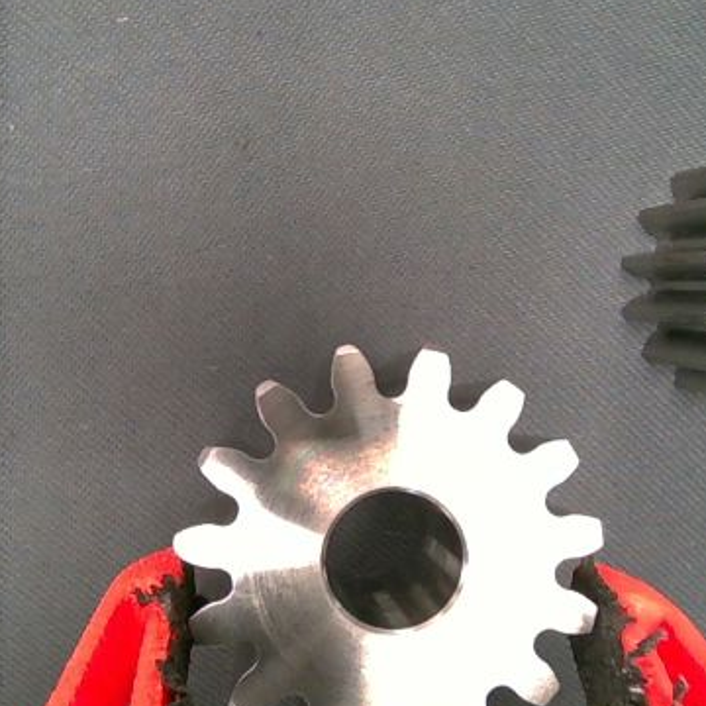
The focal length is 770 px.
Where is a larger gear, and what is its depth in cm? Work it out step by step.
Location: (399, 644)
Endpoints: (192, 628), (543, 504)
Span in the image = sqrt((543 - 192)**2 + (628 - 504)**2) = 372 px
Actual span ~ 4.1 cm
Distance = focal length * actual span / span in the image = 770 * 4.1 / 372 = 8.5 cm
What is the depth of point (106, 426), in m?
0.127
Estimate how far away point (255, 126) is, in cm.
12.3
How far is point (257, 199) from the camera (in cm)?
12.5
